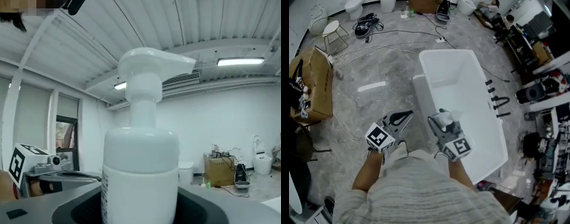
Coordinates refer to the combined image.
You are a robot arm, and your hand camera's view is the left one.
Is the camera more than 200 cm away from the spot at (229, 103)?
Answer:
Yes.
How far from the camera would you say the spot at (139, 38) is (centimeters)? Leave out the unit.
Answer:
174.5
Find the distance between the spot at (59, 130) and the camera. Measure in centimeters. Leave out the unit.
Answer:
235.8
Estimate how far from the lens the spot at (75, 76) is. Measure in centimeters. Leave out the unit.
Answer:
248.0
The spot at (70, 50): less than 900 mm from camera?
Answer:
No.
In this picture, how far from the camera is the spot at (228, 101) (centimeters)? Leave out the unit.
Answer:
268.3
